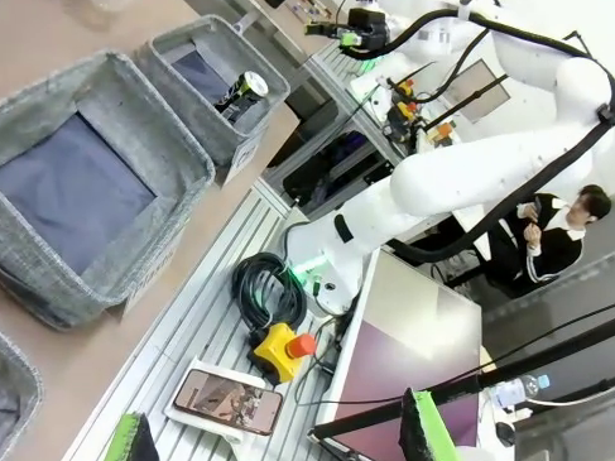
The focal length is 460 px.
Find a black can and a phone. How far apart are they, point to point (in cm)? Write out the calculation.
Black can: at (249, 87), depth ≈ 68.1 cm
Phone: at (221, 399), depth ≈ 64.5 cm
Gap across the image ≈ 48.3 cm
Depth gap = 68.1 - 64.5 = 3.6 cm
Straight-line distance = √(gap across the image² + depth gap²) = √(48.3² + 3.6²) = 48.4 cm
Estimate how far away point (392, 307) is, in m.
1.039
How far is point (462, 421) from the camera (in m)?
0.948
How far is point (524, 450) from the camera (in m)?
2.491
